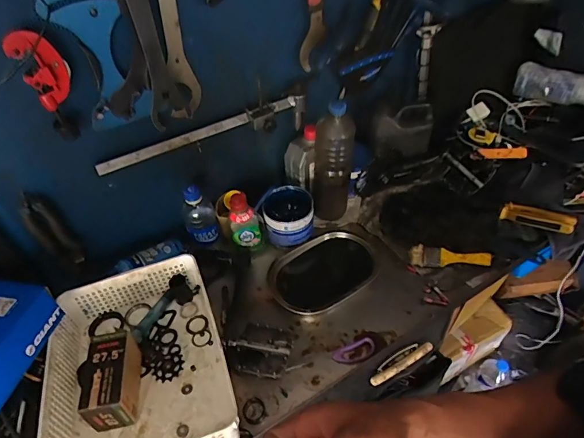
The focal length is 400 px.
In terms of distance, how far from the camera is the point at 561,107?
0.97 meters

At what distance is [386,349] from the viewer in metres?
0.67

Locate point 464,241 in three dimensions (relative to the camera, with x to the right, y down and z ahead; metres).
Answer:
(0.329, 0.044, 0.771)

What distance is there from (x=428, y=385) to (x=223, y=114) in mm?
700

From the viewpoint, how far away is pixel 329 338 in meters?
0.69

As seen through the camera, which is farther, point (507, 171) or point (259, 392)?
point (507, 171)

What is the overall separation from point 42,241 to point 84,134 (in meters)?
0.21

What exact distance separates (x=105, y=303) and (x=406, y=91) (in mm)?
735

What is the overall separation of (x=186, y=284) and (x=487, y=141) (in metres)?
0.73

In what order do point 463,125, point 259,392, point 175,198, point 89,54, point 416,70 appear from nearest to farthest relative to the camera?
point 89,54 → point 259,392 → point 175,198 → point 416,70 → point 463,125

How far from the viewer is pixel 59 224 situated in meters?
0.67

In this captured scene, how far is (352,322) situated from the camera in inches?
27.60

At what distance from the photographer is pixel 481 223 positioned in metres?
0.80

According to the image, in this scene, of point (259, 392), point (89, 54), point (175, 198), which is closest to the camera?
point (89, 54)

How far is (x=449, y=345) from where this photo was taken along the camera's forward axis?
3.567 ft

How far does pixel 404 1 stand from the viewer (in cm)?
69.5

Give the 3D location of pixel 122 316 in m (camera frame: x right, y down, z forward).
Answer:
(-0.312, 0.179, 0.736)

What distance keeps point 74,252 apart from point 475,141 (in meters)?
0.87

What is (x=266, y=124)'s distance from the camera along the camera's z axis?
2.351 ft

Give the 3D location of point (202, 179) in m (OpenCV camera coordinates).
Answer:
(-0.172, -0.075, 0.763)

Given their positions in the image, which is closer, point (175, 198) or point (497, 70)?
point (175, 198)

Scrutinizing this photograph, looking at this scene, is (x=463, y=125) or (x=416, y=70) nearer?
(x=416, y=70)

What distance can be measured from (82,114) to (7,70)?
0.10 meters
